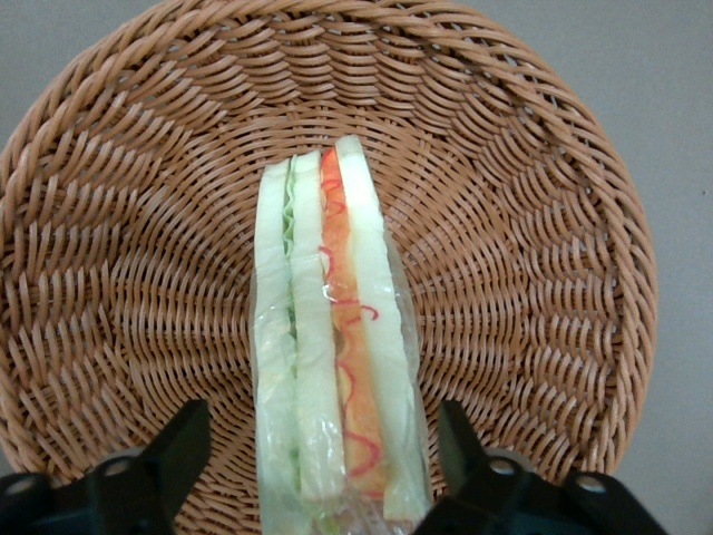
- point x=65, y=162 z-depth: 18 centimeters
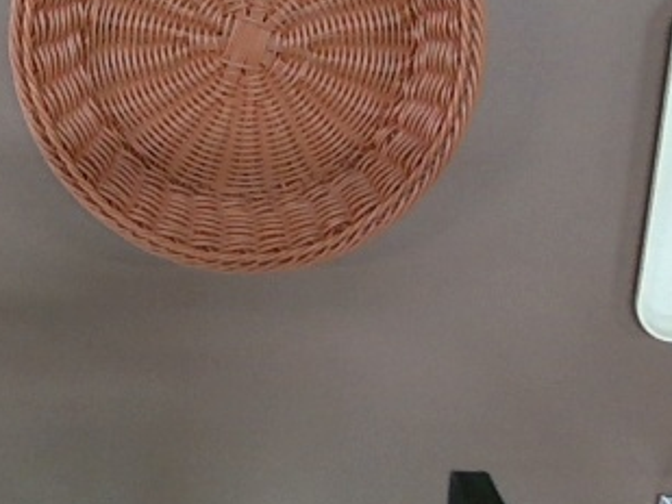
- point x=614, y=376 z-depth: 68 centimeters
